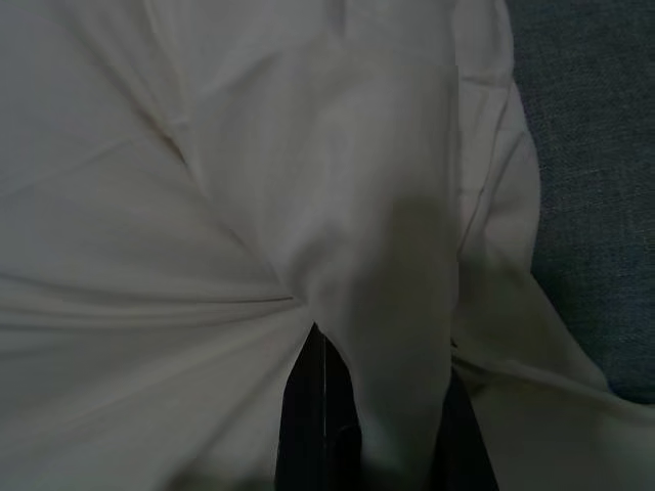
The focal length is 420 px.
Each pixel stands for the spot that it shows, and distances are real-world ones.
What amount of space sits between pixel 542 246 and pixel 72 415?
0.433ft

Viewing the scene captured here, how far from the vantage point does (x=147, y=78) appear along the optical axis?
9.8 cm

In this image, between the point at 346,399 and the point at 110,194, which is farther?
the point at 110,194

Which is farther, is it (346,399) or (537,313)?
(537,313)

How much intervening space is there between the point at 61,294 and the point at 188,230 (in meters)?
0.038

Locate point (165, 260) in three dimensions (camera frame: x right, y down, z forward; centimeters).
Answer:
(-4.1, 0.5, 10.4)

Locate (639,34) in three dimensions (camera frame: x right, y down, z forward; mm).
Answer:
(95, -63, 128)

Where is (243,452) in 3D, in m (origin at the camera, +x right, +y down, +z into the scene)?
(-0.020, 0.050, 0.099)

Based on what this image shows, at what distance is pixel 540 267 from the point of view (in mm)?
111

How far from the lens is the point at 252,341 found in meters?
0.104

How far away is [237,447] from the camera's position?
0.099m

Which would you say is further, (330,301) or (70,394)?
(70,394)

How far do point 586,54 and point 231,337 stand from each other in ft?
0.437

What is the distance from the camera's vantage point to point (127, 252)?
0.104 meters

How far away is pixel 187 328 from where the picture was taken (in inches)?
4.20

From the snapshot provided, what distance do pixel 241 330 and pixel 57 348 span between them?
4.9cm

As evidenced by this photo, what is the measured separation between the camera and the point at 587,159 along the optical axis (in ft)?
0.403

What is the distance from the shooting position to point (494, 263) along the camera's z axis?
10.3cm

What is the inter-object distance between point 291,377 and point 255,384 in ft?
0.117

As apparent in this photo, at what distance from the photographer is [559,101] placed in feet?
0.406
